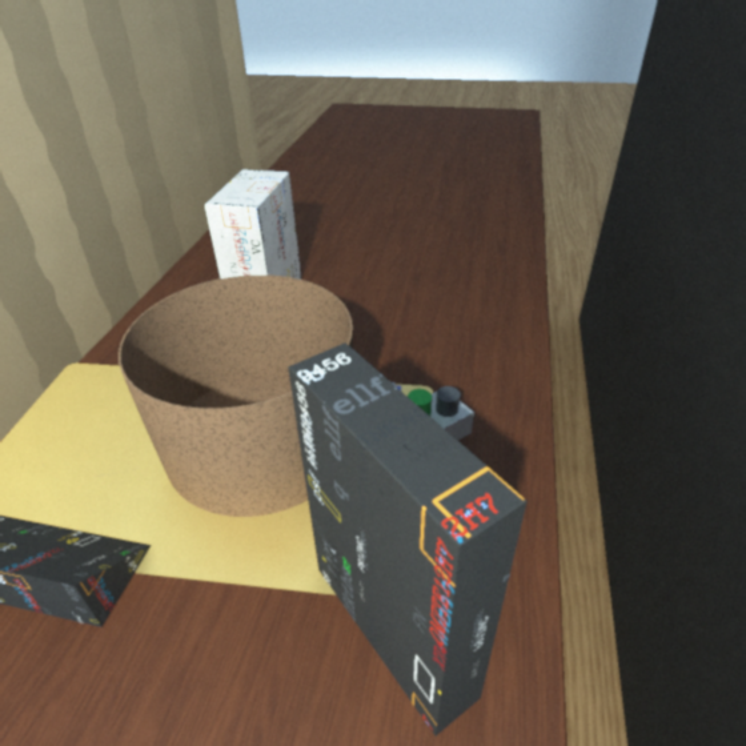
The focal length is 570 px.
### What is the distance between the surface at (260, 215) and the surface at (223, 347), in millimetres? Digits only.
161

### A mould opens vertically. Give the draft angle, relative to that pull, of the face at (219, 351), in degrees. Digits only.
2

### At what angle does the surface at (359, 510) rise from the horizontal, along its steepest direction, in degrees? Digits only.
90

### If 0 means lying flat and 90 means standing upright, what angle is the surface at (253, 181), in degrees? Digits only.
0

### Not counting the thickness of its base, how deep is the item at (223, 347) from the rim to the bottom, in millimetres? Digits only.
125

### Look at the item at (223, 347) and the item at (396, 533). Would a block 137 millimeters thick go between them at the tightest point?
no

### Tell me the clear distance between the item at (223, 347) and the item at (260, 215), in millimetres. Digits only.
108

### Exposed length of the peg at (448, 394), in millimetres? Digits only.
20

